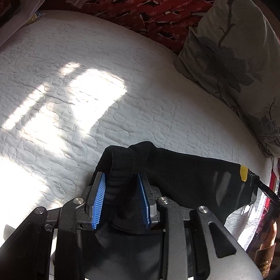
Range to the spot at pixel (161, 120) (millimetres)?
213 millimetres

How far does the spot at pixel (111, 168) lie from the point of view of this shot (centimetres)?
12.6 centimetres

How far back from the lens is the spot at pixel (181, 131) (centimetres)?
22.4 centimetres

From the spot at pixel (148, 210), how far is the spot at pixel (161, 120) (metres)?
0.161 metres

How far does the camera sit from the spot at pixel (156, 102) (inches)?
8.6 inches

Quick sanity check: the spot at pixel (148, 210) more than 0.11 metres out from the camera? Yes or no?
No

